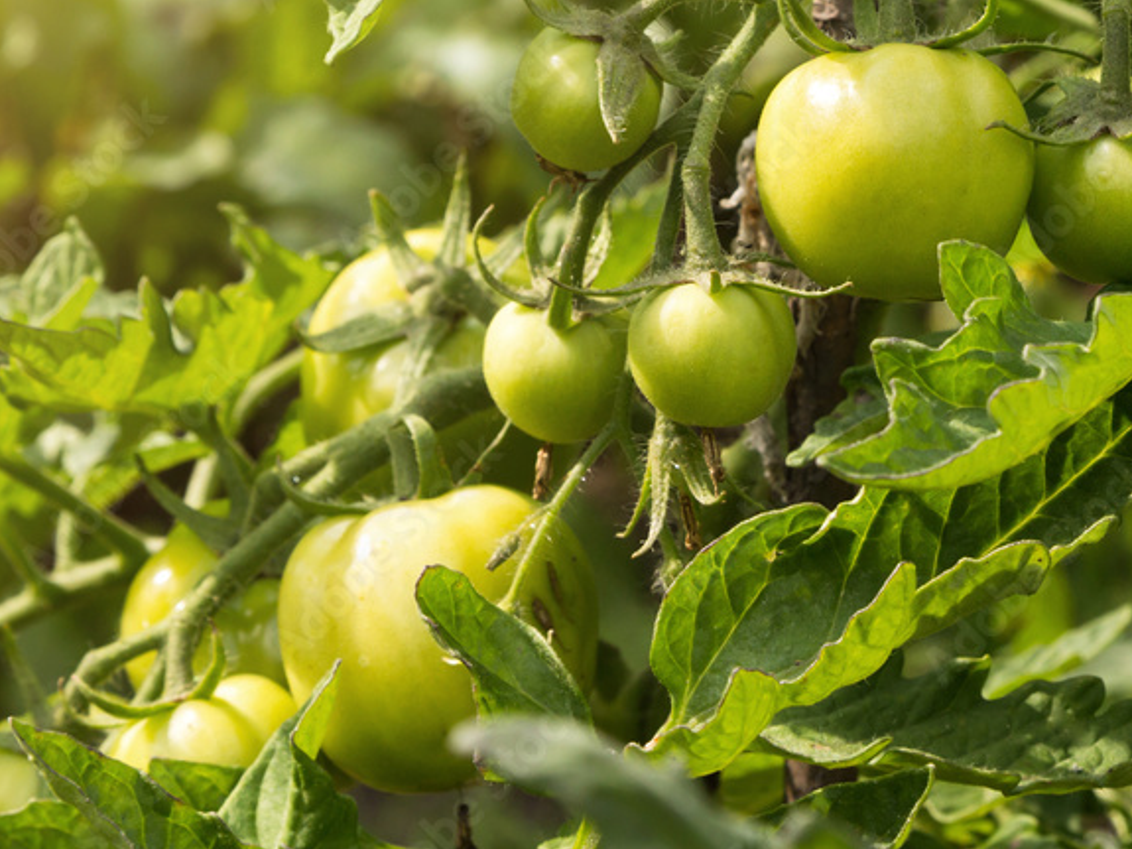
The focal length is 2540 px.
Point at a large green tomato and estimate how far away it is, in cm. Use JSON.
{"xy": [396, 639], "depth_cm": 58.3}
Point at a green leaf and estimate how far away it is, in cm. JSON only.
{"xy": [902, 560], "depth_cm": 54.9}
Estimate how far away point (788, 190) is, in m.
0.543
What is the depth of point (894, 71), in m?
0.535
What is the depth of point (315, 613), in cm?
59.6
